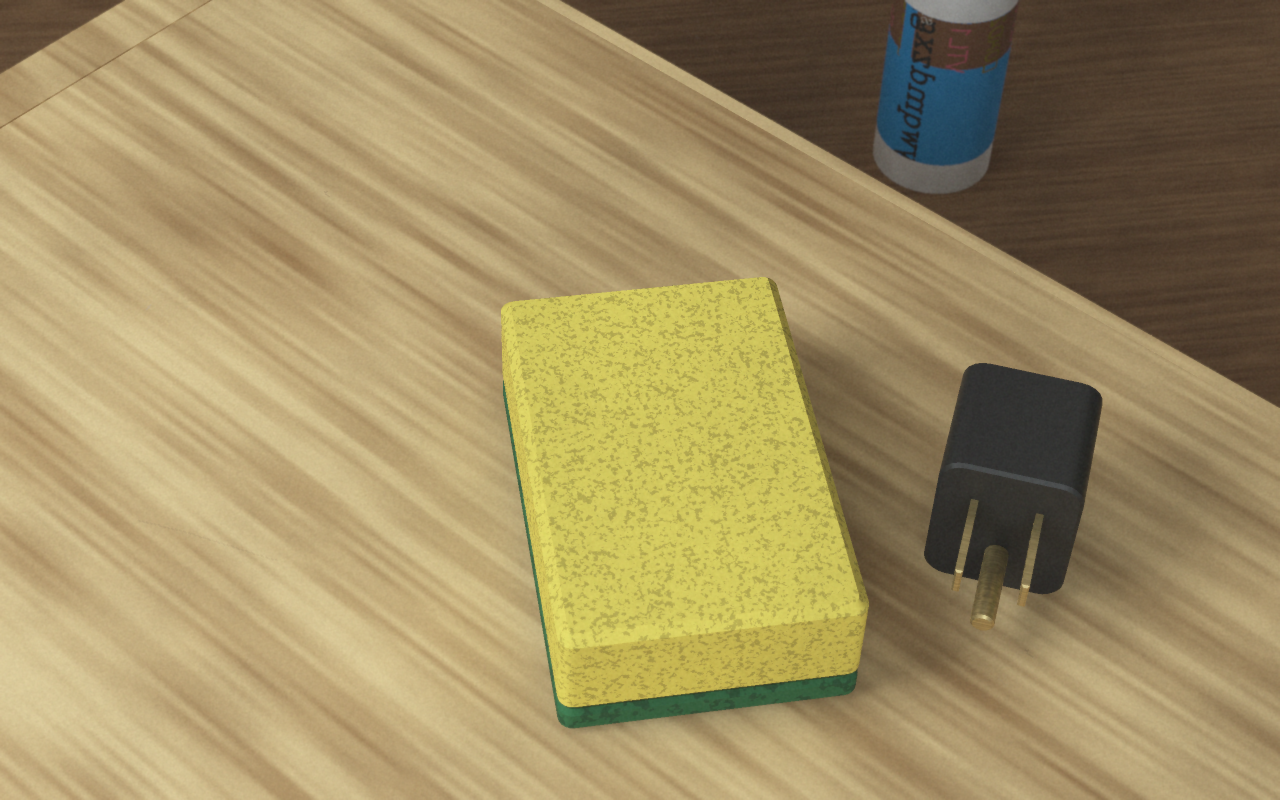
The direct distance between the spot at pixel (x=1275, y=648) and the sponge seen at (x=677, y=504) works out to 12.3 centimeters.
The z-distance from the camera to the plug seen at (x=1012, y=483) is 43.3 centimeters.
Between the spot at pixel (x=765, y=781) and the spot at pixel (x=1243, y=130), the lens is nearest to the spot at pixel (x=765, y=781).
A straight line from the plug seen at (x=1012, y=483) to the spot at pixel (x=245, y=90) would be 22.6 centimeters long.
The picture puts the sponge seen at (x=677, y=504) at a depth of 43.1 centimeters.
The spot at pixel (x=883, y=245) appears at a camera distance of 52.2 centimeters.
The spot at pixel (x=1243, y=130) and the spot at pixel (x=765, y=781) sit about 59.3 centimeters from each other.
